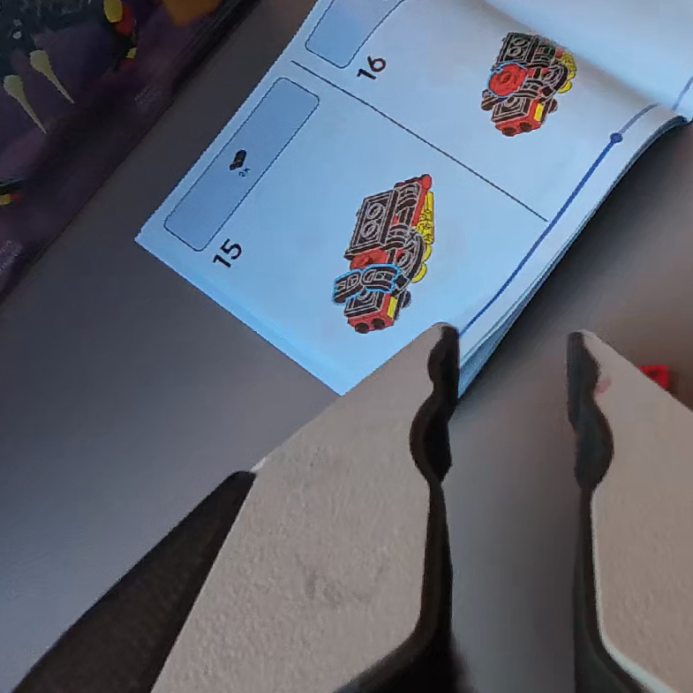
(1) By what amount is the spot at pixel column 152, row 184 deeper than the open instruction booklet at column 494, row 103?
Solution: 3.7 centimetres
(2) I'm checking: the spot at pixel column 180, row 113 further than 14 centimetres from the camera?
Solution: Yes
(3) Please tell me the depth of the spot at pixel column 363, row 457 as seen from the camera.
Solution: 9.8 centimetres
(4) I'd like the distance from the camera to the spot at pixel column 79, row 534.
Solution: 18.8 centimetres
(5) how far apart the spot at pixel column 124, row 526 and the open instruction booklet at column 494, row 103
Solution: 14.3 centimetres
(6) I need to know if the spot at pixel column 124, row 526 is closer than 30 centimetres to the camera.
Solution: Yes
